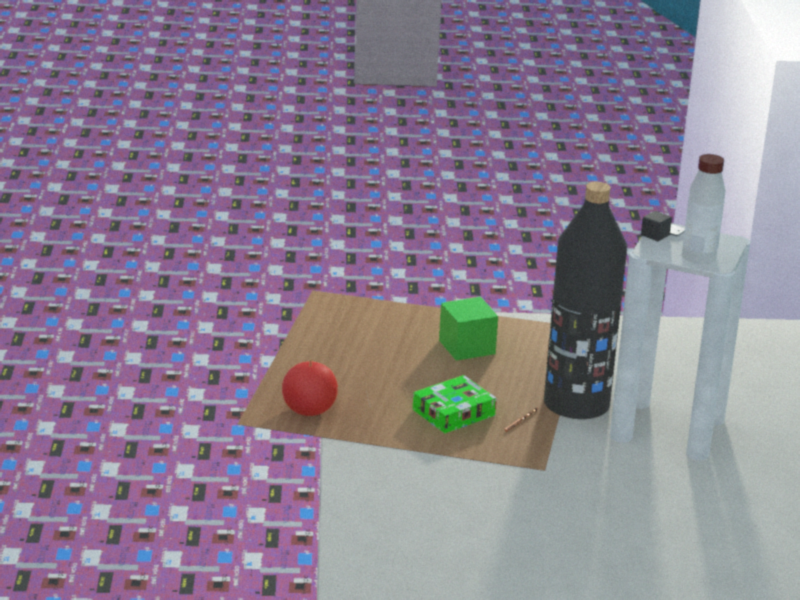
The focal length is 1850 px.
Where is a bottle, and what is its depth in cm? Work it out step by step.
Pixel: (704, 211)
Opposite edges: (698, 263), (712, 154)
Size in pixels = √((712 - 698)² + (263 - 154)²) = 110 px
Actual size ≈ 13.5 cm
Depth = focal length × actual size / size in pixels = 1850 × 13.5 / 110 = 227.0 cm
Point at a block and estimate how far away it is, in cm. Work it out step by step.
Pixel: (468, 328)
Opposite edges: (464, 299), (473, 357)
Size in pixels = √((473 - 464)² + (357 - 299)²) = 59 px
Actual size ≈ 8.2 cm
Depth = focal length × actual size / size in pixels = 1850 × 8.2 / 59 = 257.1 cm
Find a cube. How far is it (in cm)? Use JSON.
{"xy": [656, 226], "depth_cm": 226.9}
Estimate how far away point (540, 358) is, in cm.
253.6
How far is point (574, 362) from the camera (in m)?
2.361
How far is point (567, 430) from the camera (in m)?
2.375
